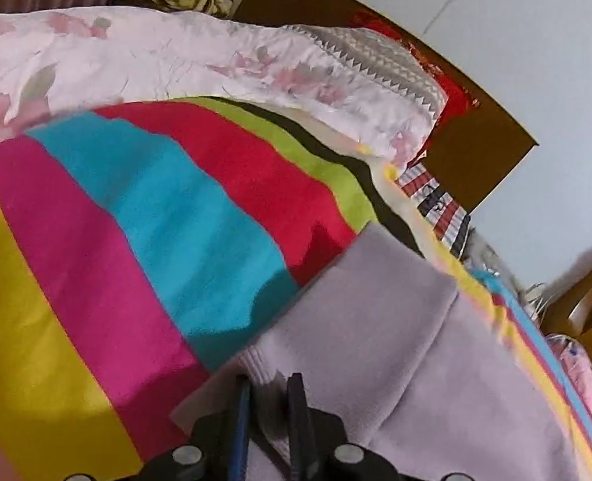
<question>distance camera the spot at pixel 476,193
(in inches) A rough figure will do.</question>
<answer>Close to 55 inches.</answer>
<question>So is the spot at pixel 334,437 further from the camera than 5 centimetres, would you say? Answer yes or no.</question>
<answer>Yes.</answer>
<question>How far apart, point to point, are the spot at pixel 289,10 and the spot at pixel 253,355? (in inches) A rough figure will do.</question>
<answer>~70 inches</answer>
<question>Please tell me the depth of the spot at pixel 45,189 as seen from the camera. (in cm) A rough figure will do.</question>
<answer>Roughly 15 centimetres.</answer>
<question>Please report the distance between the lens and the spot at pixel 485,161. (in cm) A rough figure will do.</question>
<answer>I'd say 133 centimetres.</answer>
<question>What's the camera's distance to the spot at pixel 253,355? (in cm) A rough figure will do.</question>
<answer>13 centimetres, roughly.</answer>
